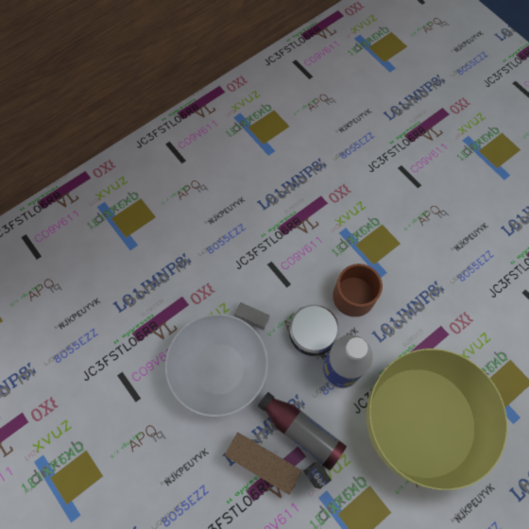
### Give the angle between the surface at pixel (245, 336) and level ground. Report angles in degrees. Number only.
49

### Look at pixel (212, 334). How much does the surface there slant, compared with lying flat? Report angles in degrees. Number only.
41

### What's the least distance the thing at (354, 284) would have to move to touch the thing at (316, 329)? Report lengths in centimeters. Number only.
2

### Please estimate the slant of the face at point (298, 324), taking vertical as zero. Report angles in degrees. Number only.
90

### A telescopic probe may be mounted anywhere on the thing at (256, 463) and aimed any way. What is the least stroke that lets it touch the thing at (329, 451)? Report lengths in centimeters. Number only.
3

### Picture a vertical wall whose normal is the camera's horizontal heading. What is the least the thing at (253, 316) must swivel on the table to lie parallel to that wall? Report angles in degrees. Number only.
25

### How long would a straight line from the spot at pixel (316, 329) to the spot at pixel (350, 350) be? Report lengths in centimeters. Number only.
16

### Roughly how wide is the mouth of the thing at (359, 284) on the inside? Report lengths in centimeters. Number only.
7

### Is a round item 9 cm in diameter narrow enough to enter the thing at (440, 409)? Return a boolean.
true

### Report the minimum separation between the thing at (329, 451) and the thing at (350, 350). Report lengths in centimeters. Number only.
7

